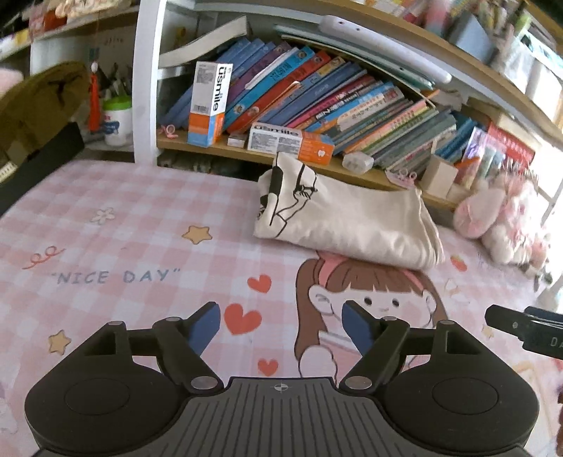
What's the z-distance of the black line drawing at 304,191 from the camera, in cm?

Close to 33.8 cm.

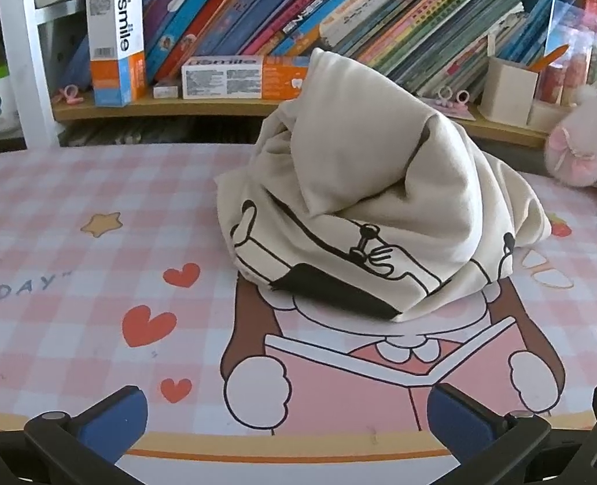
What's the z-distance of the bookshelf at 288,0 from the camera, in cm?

Close to 44.2 cm.

